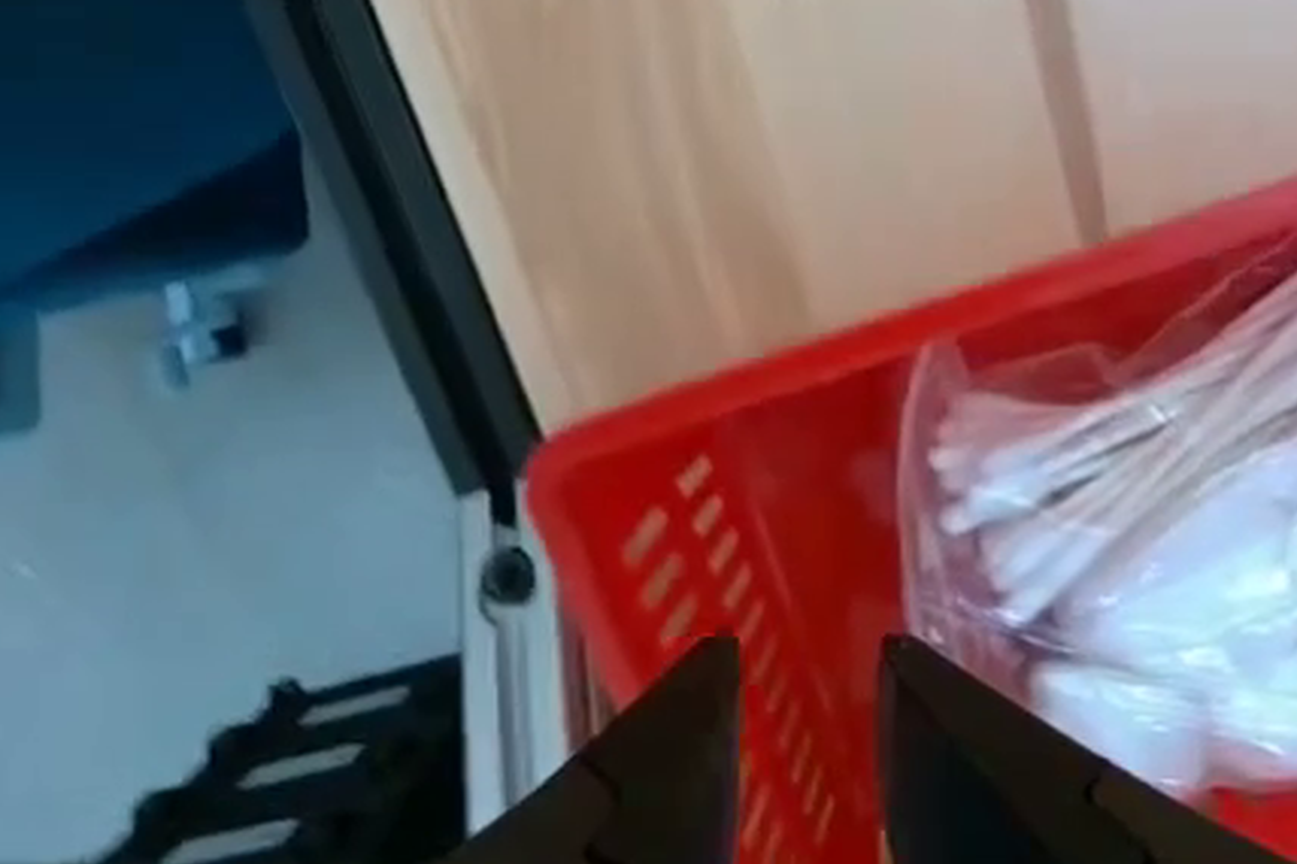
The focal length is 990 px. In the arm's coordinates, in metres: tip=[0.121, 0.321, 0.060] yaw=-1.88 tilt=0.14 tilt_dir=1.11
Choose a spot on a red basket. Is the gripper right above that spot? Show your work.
Red basket: pixel (746, 565)
Spot straight below the gripper: (830, 489)
Gap right in the picture ≈ -0.012 m
Gap up in the picture ≈ -0.010 m
Picture right, in the arm's axes = (cos(yaw), sin(yaw)) = (cos(-1.88), sin(-1.88)) = (-0.304, -0.953)
Picture up, in the arm's axes = (-sin(yaw), cos(yaw)) = (0.953, -0.304)
Move = gap right × picture right + gap up × picture up = -0.012 × (-0.304, -0.953) + (-0.010) × (0.953, -0.304) = (-0.006, 0.014) m
New position = tip + move = (0.121, 0.321) + (-0.006, 0.014) = (0.115, 0.335) m
Length of the move = √((-0.006)² + 0.014²) = 0.015 m
Lined up (within 0.02 m)? 0.015 < 0.02, so yes
